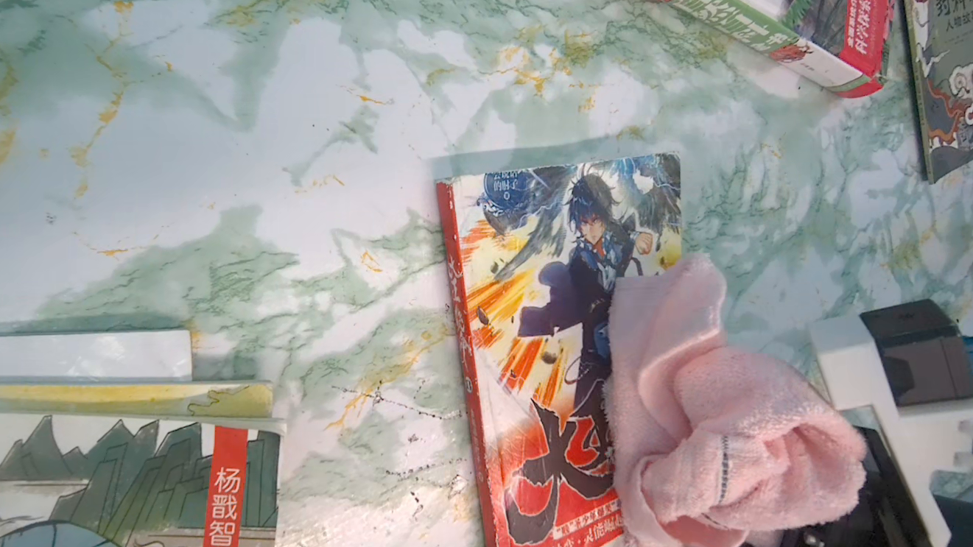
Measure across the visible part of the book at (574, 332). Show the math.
Real size ≈ 20.0 cm
Edges: (556, 166), (598, 546)
Apparent size = √((598 − 556)² + (546 − 166)²) = 382 px
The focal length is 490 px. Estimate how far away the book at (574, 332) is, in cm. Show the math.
Distance from the camera = focal length × real size / apparent size = 490 × 20.0 / 382 = 25.7 cm
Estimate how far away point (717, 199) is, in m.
0.339
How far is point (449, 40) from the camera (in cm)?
25.0
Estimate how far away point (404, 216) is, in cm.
24.2
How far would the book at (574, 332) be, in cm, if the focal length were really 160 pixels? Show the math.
Distance from the camera = focal length × real size / apparent size = 160 × 20.0 / 382 = 8.4 cm
